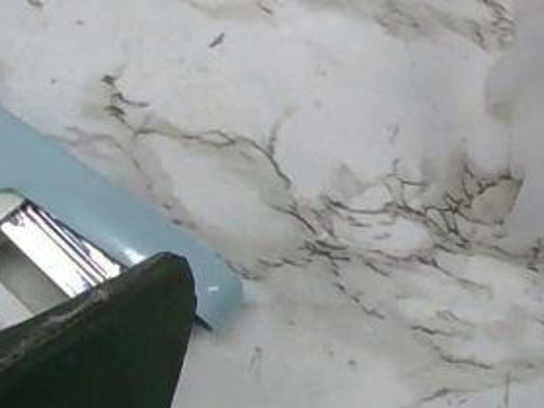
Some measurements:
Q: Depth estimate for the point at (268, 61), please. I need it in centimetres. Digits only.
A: 29
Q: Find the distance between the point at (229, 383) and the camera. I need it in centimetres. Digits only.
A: 26
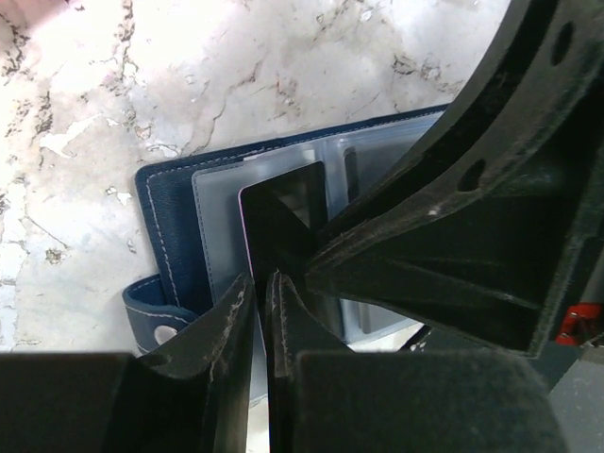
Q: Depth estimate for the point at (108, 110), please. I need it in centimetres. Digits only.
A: 14
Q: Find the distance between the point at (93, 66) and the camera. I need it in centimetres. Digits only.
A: 13
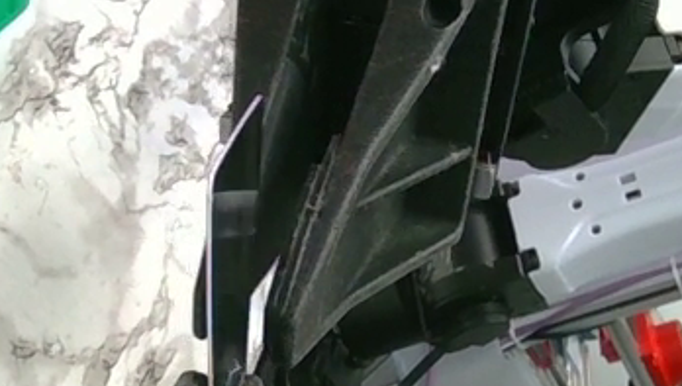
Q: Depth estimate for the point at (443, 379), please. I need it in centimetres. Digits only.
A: 73
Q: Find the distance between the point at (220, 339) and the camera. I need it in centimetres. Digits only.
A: 17
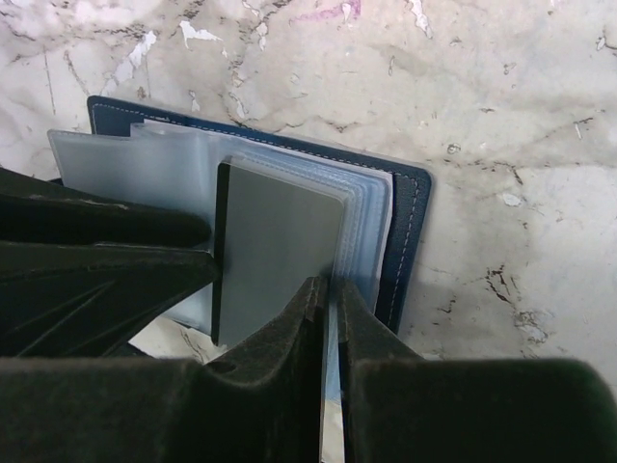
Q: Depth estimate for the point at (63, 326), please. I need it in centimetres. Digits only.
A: 15
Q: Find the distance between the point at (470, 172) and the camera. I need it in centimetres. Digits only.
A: 13
